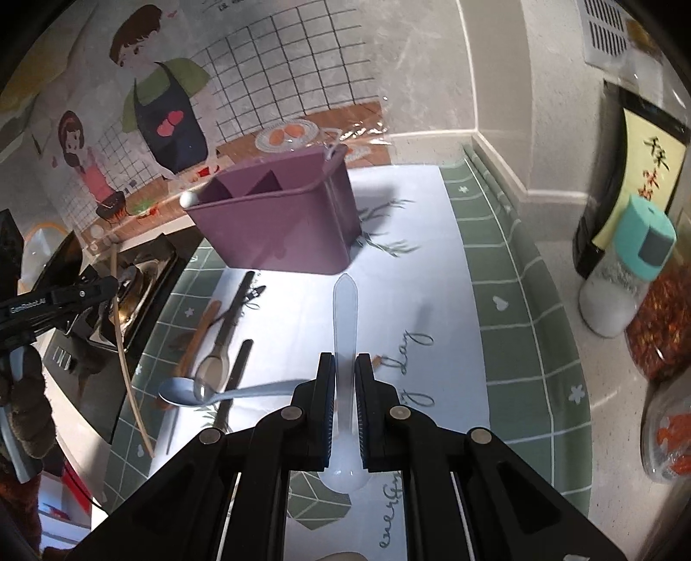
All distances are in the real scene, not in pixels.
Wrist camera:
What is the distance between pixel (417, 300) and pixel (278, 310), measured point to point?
~0.137 metres
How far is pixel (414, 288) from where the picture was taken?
~0.239 metres
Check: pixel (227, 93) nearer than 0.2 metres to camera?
no
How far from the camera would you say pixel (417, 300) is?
~0.230 metres
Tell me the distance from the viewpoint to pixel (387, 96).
~0.313 metres
